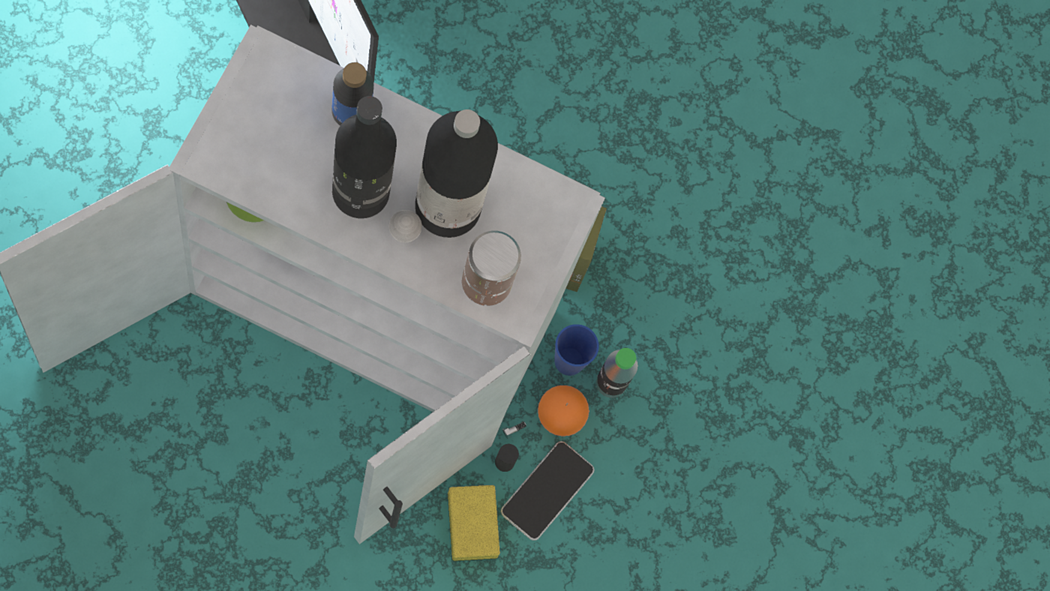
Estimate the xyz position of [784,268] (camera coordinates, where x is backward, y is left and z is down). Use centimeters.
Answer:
(-348.0, -41.7, -4.4)

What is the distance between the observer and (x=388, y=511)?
3184 mm

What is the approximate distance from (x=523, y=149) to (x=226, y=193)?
0.770 meters

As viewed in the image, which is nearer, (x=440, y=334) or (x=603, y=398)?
(x=440, y=334)

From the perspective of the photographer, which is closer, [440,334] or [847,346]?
[440,334]

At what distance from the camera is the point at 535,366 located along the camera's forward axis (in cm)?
339.0

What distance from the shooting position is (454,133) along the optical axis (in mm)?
2583

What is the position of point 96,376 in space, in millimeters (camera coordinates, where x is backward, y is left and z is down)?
(-3311, 655, 124)

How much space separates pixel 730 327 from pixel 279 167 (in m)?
0.906

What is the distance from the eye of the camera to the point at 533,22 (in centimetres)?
355.5

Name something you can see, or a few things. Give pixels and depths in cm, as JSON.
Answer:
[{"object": "bolt", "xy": [513, 430], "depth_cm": 334.4}, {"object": "bottle", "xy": [455, 173], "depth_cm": 262.1}]

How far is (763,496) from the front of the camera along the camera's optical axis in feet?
11.056

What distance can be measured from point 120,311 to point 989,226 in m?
1.403

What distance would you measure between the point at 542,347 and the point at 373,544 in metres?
0.409

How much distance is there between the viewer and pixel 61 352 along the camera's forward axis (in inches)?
128.48

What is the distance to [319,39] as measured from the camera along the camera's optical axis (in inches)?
137.62

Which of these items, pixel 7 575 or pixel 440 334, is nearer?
pixel 440 334

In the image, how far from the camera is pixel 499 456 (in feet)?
10.759
